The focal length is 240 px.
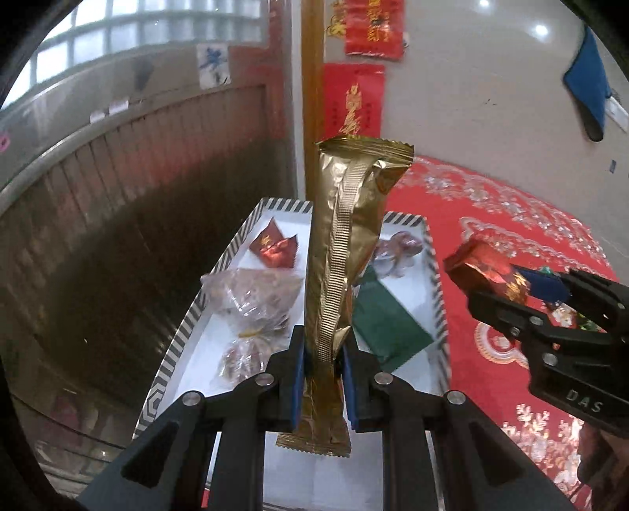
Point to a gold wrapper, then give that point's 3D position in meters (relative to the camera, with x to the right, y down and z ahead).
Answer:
(346, 252), at (0.010, -0.007, 0.094)

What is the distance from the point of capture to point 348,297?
97 millimetres

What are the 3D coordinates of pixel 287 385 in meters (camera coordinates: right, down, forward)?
(-0.011, 0.039, 0.076)

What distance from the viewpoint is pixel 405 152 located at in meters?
0.088

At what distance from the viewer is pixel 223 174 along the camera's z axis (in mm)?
414

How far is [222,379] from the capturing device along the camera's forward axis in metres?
0.182

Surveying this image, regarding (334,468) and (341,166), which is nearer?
(341,166)

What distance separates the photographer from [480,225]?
0.357 metres

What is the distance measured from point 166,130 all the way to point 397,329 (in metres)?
0.388

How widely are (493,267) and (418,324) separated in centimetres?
9.0

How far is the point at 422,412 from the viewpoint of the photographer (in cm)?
6.2

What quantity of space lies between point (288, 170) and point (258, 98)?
0.893 feet

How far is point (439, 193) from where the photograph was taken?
0.428m

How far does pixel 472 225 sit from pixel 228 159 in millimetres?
469

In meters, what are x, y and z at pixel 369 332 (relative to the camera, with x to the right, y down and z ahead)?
(0.040, 0.051, 0.192)

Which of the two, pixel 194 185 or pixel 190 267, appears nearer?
pixel 194 185

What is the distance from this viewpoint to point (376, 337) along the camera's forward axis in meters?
0.189

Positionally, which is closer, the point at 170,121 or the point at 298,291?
the point at 298,291
